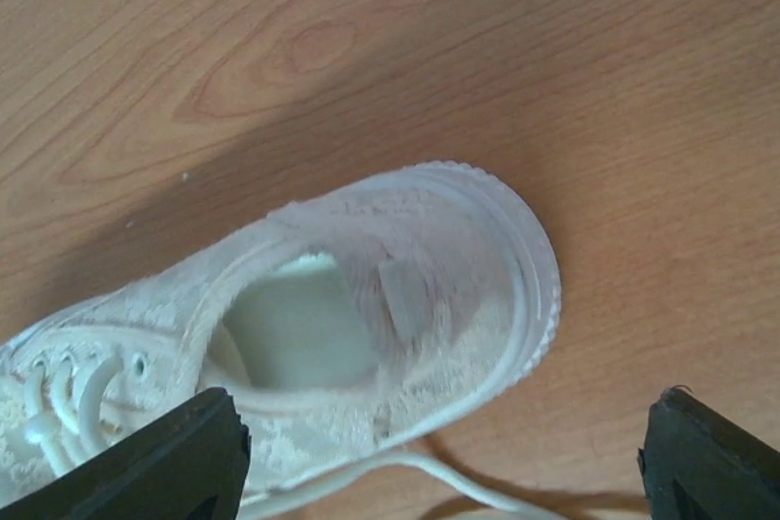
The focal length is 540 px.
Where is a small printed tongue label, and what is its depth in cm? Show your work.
Position in the image: (403, 283)
Opposite edges: (397, 261), (417, 337)
Span in pixels = sqrt((417 - 397)^2 + (337 - 261)^2) = 79 px
Real span ≈ 1.7 cm
Depth = focal length * real span / span in pixels = 540 * 1.7 / 79 = 11.6 cm
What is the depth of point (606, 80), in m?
0.17
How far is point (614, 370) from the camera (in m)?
0.17
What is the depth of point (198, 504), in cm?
8.0
